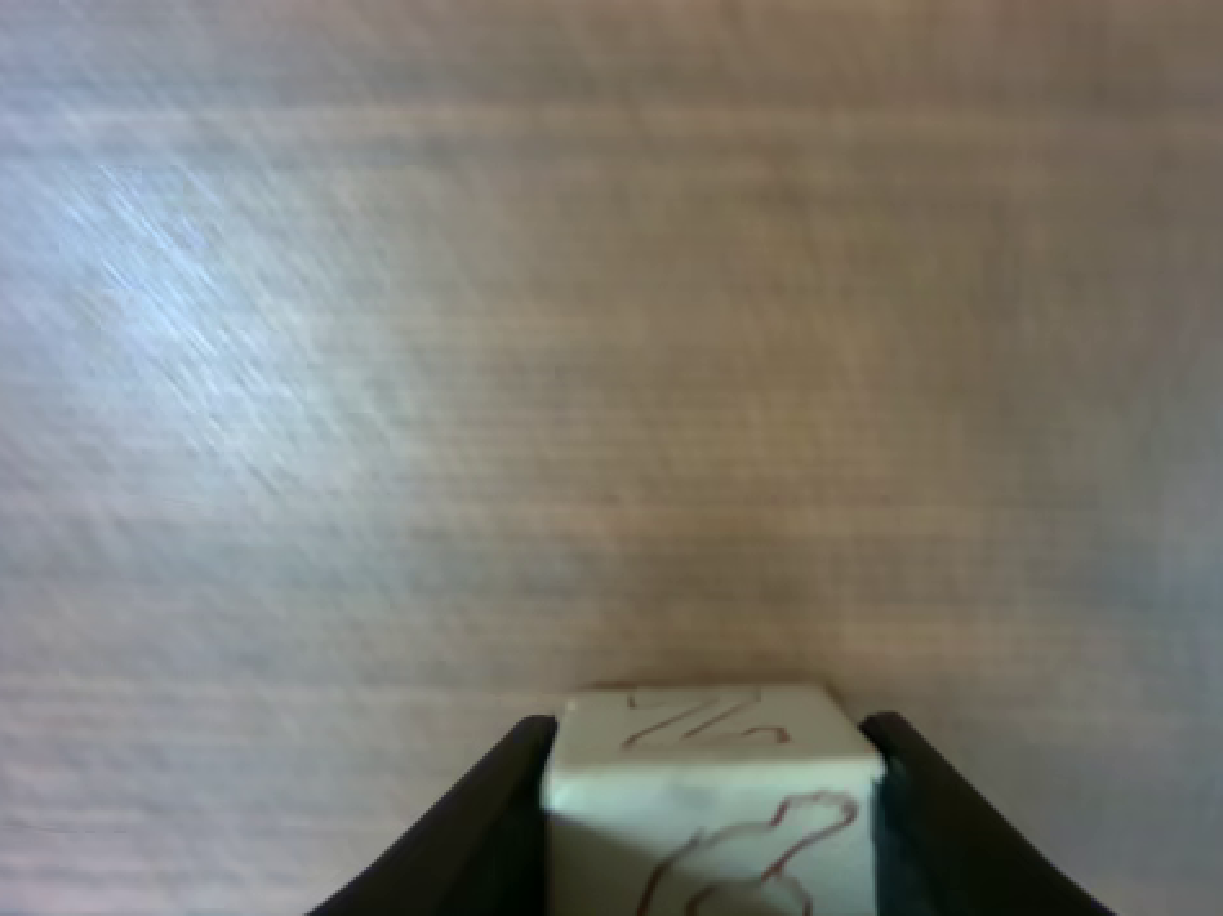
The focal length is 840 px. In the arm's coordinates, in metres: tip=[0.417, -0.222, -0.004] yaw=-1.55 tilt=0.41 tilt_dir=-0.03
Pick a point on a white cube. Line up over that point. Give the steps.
White cube: at (710, 783)
Where the gripper would land: (714, 763)
Offset right in the image ≈ -0.001 m
Offset up in the image ≈ 0.006 m (measured in the arm's xy plane; from this camera angle, the point appears below the landing spot)
Image right, in the arm's axes = (cos(yaw), sin(yaw)) = (cos(-1.55), sin(-1.55)) = (0.021, -1.000)
Image up, in the arm's axes = (-sin(yaw), cos(yaw)) = (1.000, 0.021)
Move = offset right × image right + offset up × image up = -0.001 × (0.021, -1.000) + 0.006 × (1.000, 0.021) = (0.006, 0.001) m
Target = tip + move = (0.417, -0.222) + (0.006, 0.001) = (0.423, -0.221) m
Distance to move = √(0.006² + 0.001²) = 0.006 m
Lined up to begin with (within 0.02 m)? 0.006 < 0.02, so yes
